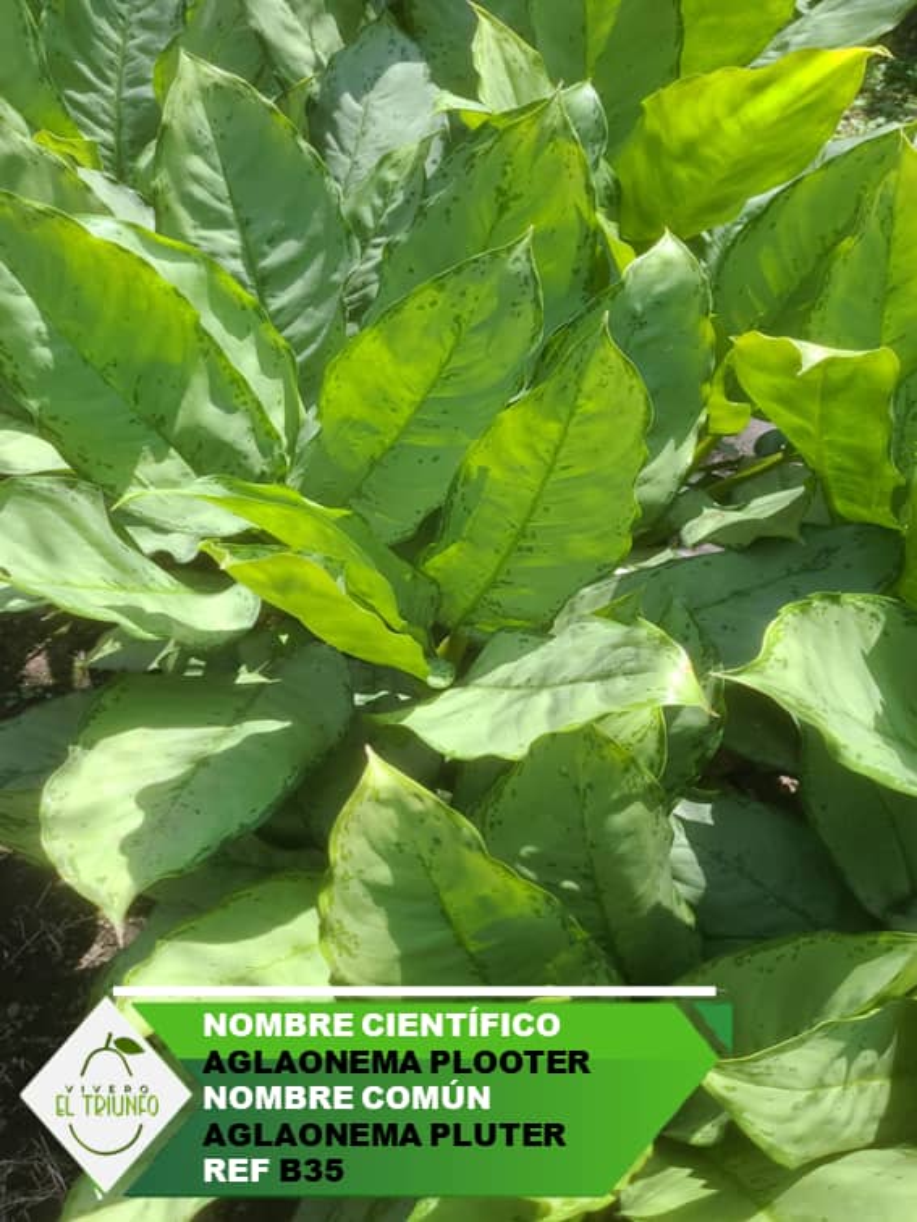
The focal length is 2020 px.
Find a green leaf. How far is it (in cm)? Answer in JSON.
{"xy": [752, 584], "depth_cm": 118.4}
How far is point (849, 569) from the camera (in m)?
1.17
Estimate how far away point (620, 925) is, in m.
1.11
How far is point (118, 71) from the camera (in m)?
1.38
